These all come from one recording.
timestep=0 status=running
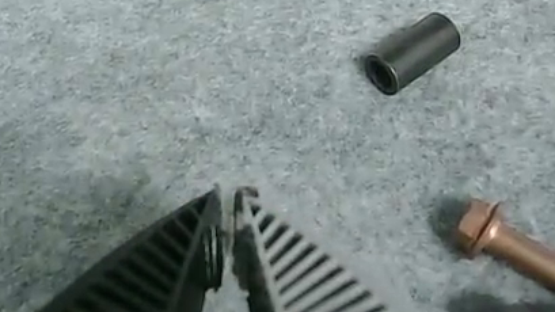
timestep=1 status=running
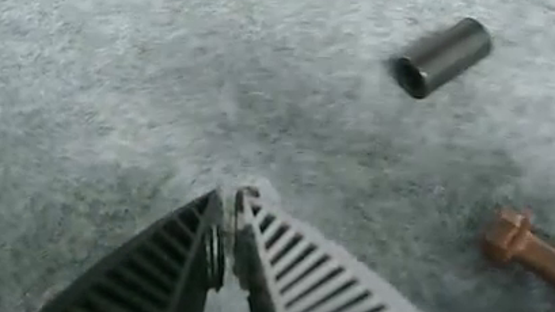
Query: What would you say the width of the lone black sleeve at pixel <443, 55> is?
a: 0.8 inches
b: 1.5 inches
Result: a
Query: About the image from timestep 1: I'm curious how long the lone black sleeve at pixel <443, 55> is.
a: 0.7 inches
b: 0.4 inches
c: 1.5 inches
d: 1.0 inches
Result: c
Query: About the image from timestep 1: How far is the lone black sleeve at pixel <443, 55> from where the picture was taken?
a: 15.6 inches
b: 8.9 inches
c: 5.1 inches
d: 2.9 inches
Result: b
